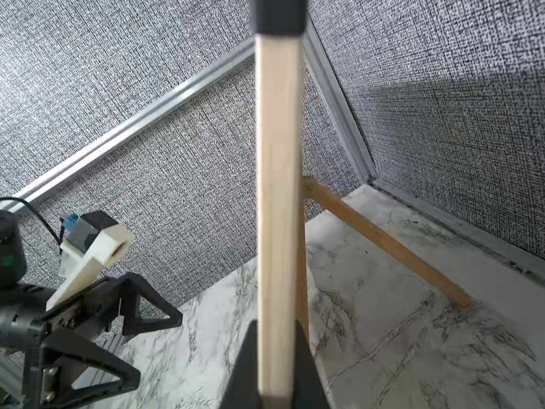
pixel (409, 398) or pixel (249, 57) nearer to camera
Pixel (409, 398)
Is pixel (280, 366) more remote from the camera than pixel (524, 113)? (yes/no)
No
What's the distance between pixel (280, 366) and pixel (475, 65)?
0.330 m
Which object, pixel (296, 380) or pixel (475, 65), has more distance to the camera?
Pixel (475, 65)
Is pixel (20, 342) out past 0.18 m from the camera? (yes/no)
Yes
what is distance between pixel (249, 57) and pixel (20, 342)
0.553 m
